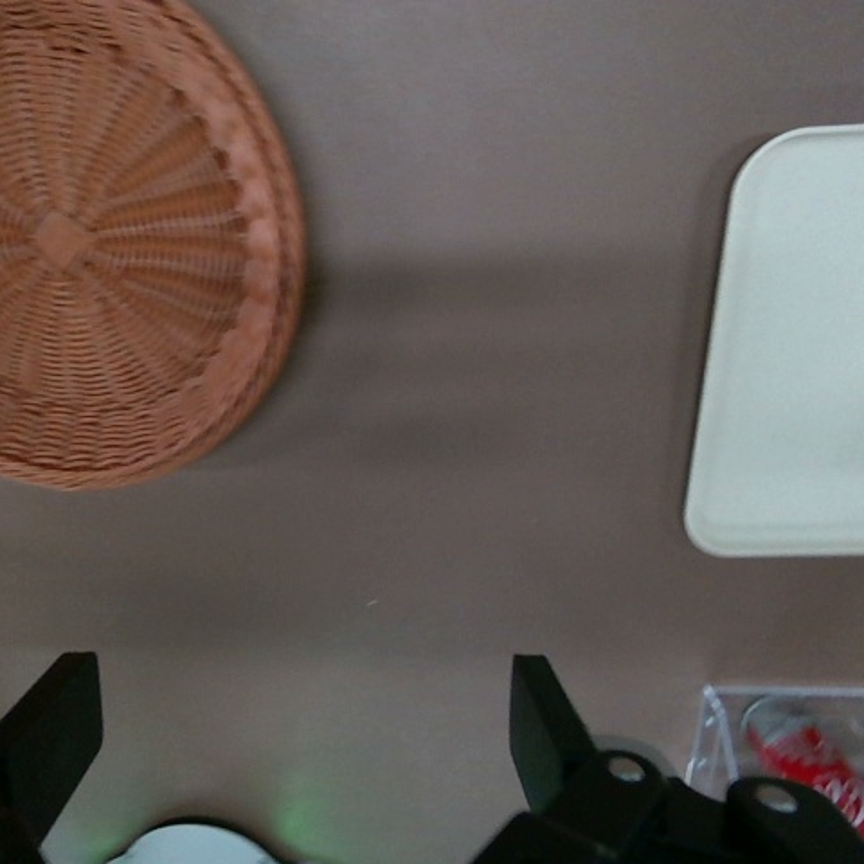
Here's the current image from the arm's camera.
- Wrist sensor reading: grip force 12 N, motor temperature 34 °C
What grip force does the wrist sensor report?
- 12 N
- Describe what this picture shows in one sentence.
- A robot gripper with black fingers is above a grey-brown surface that holds a round woven basket, a pale rectangular tray and a clear container with a red and silver can in it.
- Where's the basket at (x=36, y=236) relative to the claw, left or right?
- Left, that's it.
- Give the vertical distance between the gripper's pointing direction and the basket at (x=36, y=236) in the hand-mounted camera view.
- Moving 131 millimeters up aligns it.
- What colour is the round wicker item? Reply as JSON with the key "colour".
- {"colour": "orange-brown"}
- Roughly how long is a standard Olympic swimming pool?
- A standard Olympic swimming pool is 50 metres long.
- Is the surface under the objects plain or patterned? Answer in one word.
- Plain
